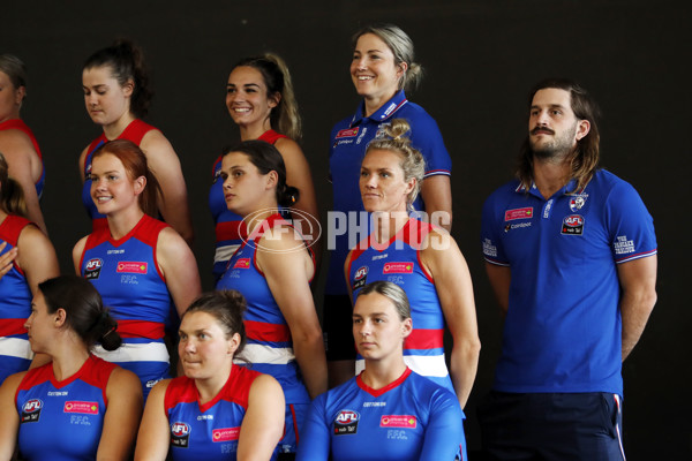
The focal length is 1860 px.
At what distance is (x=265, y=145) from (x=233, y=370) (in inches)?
39.8

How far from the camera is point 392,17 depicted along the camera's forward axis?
34.2 feet

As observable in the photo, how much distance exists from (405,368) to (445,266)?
0.33 meters

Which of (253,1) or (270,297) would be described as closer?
(270,297)

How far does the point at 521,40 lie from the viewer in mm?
10211

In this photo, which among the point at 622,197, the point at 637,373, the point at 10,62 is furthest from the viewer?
the point at 637,373

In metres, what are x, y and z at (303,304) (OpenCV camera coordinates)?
(-0.13, 0.23, 5.65)

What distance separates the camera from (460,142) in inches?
409

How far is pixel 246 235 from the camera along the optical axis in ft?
20.2

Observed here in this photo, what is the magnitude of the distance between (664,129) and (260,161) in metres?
4.30

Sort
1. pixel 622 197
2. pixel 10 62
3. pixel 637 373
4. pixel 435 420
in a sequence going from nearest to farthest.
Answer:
pixel 435 420
pixel 622 197
pixel 10 62
pixel 637 373

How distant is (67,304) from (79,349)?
5.7 inches

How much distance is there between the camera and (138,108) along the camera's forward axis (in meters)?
7.09

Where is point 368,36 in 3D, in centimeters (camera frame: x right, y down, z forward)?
(8, -72, 689)

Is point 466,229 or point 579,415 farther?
point 466,229

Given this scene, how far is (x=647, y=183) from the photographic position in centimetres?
990

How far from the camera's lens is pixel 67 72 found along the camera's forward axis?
11047mm

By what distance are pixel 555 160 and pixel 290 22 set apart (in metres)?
4.77

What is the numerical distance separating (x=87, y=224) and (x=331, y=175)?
4.57 m

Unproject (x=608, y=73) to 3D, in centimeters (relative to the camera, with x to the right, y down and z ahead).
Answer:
(141, -85, 1003)

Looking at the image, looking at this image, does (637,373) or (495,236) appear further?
(637,373)

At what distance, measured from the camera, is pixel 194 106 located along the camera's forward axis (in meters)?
11.0

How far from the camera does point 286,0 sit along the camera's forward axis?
35.2 feet
